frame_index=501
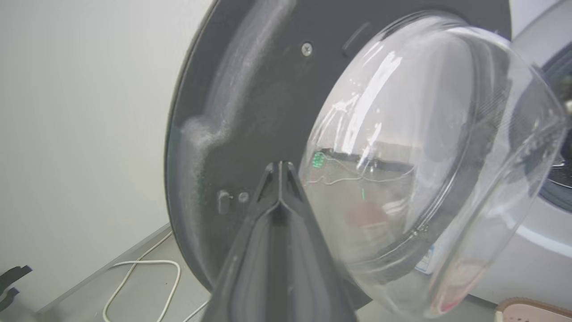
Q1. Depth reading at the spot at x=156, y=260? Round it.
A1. Roughly 80 centimetres.

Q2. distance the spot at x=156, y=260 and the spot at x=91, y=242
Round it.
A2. roughly 22 centimetres

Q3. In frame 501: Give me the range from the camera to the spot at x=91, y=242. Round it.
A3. Around 72 centimetres.

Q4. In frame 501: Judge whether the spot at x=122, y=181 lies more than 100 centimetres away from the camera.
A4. no

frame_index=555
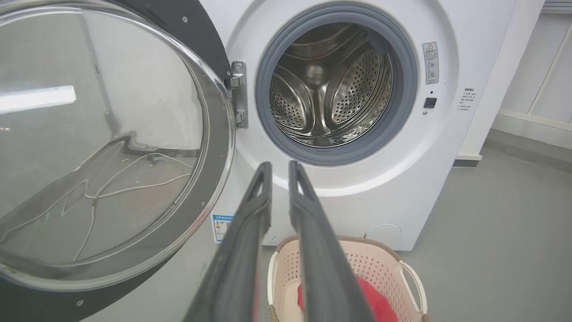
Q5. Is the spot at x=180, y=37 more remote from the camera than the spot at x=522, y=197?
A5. no

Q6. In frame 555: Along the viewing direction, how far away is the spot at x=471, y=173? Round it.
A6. That's 113 centimetres.

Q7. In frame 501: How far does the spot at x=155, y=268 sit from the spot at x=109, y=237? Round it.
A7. Best guess: 20 centimetres.

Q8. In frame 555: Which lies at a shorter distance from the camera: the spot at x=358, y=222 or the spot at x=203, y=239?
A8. The spot at x=358, y=222, I think.

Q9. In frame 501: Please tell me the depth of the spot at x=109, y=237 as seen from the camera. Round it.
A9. Roughly 76 centimetres.

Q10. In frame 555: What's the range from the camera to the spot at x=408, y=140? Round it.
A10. The depth is 52 centimetres.

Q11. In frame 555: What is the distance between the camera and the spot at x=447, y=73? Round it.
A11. The depth is 44 centimetres.

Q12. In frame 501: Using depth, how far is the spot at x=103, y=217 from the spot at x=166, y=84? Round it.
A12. About 50 centimetres.

